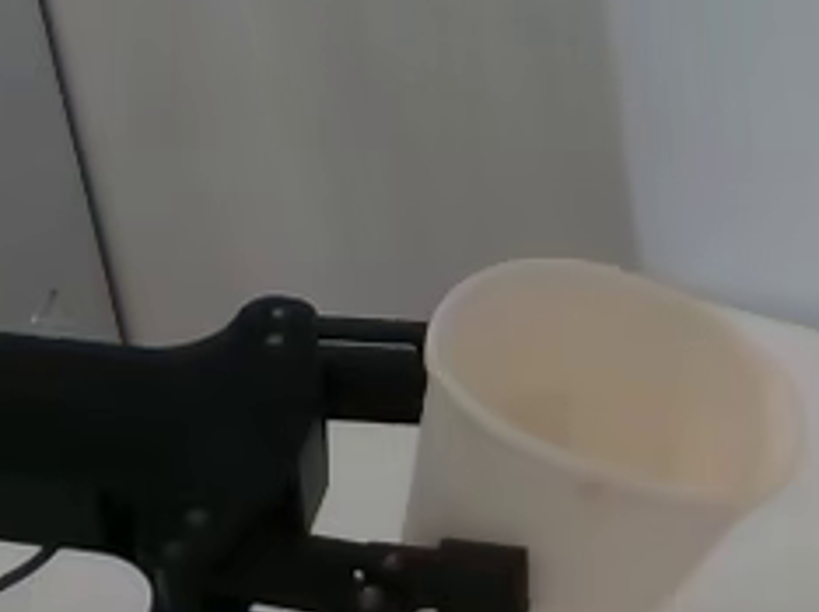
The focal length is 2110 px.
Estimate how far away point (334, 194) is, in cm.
137.5
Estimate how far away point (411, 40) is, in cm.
120.9
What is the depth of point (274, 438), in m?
0.424
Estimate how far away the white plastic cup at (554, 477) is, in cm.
43.3
